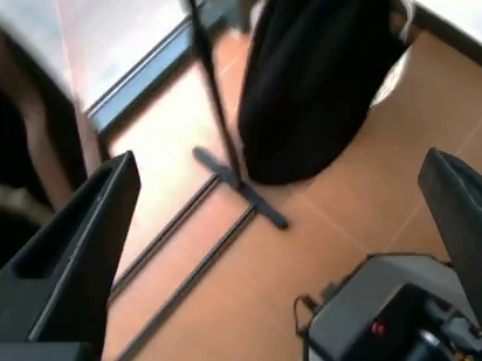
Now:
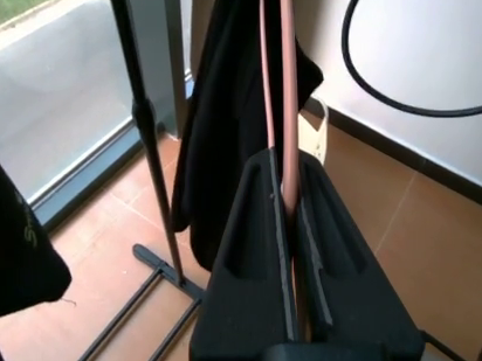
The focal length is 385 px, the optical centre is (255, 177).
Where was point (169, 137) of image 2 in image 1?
[230, 33]
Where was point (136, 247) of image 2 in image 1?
[195, 150]
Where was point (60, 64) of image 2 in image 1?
out of view
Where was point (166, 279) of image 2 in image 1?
[224, 183]
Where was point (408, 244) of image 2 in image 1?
[481, 168]
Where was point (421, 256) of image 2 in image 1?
out of view
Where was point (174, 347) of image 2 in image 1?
[231, 244]
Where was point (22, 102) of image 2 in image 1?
out of view
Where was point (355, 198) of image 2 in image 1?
[429, 112]
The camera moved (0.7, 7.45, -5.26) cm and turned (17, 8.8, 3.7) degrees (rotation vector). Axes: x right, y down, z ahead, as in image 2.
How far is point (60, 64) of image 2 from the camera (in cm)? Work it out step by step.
Match in image 1: out of view, so can't triangulate
Depth by eye ≈ 122.8 cm
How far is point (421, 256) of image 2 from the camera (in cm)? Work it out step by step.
Match in image 1: out of view, so can't triangulate
Depth by eye ≈ 138.4 cm
